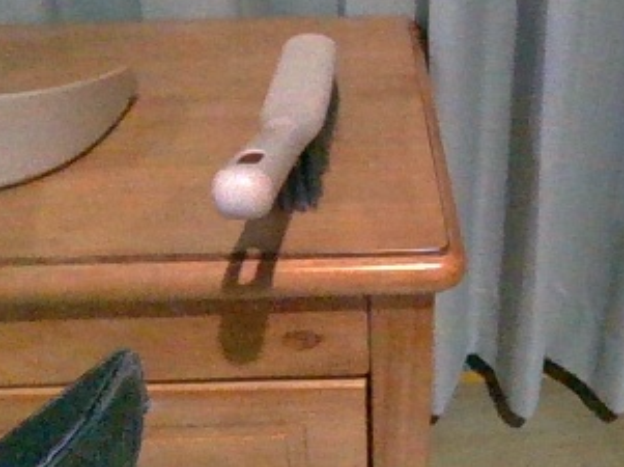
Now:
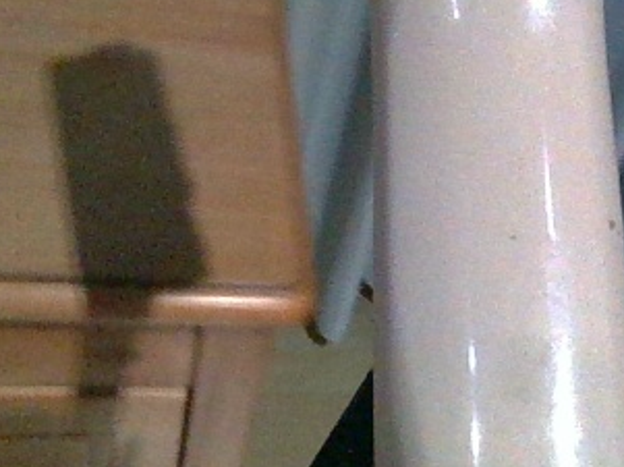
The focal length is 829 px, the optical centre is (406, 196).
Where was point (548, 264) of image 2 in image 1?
out of view
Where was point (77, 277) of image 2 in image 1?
[261, 253]
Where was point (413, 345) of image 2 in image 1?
moved
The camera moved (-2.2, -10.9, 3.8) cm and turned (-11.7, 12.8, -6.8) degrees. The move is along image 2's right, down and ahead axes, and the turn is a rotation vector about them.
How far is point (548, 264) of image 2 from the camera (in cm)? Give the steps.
In image 1: out of view, so can't triangulate
Estimated depth ≈ 7.0 cm
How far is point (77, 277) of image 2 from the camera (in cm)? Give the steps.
In image 1: (261, 253)
Lens distortion: small
With the camera's turn undone = (261, 253) rotated by (11.7, -12.8, 6.8) degrees = (60, 50)
Disparity in y = 50 - 277 = -227 px
Pixels from centre = 50 - 196 = -146 px
Depth = (focal length * move down - pixels from centre * move ahead) / disparity = (829 * (-10.9) - (-146) * 3.8) / (-227) = (-9036.1 - (-554.8)) / (-227) = -8481.3 / (-227) = 37.4 cm
